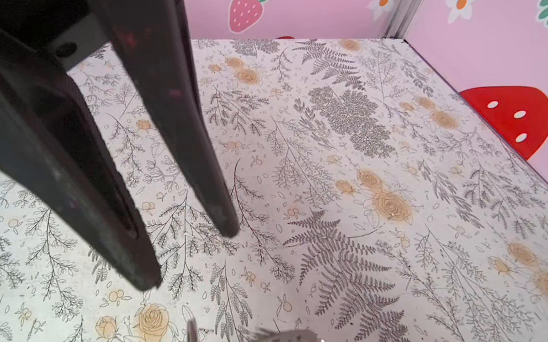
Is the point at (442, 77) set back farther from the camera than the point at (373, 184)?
Yes
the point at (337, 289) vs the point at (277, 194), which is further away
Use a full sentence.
Looking at the point at (337, 289) and the point at (277, 194), the one further back is the point at (277, 194).
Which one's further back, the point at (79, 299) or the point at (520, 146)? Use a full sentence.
Between the point at (79, 299) and the point at (520, 146), the object deeper in the scene is the point at (520, 146).
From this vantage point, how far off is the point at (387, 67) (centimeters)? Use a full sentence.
The point at (387, 67) has a depth from the camera of 66.7 centimeters.
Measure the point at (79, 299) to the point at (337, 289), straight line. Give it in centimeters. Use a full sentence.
distance from the point at (79, 299) to the point at (337, 289) is roughly 24.1 centimeters
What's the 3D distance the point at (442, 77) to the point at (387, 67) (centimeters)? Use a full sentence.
The 3D distance between the point at (442, 77) and the point at (387, 67) comes to 12.2 centimeters.
